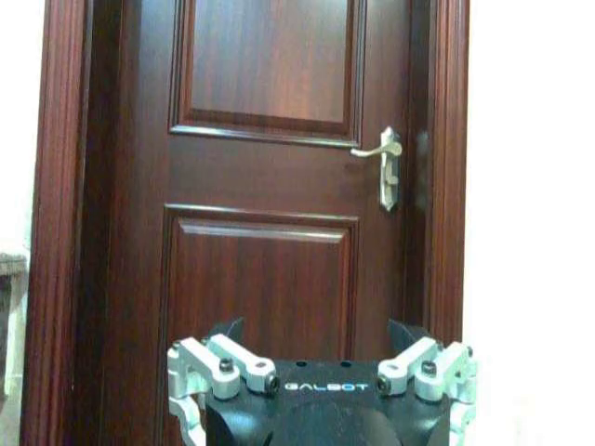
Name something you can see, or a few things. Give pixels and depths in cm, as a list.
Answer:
- silver lever door handle (385, 161): 70.5 cm

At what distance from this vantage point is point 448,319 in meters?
0.604

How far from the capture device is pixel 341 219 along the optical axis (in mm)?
709

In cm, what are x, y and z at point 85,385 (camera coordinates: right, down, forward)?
(-43.1, 23.2, 59.4)

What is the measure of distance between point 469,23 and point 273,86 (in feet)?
1.417

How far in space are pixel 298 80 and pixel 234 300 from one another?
0.411 m

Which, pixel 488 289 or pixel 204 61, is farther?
pixel 204 61

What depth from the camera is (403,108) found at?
729mm

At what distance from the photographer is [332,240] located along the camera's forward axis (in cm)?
70.7

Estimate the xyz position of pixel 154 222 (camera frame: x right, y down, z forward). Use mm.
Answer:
(-330, -10, 672)

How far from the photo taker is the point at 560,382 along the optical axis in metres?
0.631

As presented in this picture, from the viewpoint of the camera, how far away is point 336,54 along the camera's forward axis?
722 millimetres

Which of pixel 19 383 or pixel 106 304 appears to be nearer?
pixel 19 383

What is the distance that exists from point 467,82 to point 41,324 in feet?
2.904

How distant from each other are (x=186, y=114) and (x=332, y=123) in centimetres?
33.6

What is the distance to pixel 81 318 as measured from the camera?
0.576 metres

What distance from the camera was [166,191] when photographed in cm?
67.7
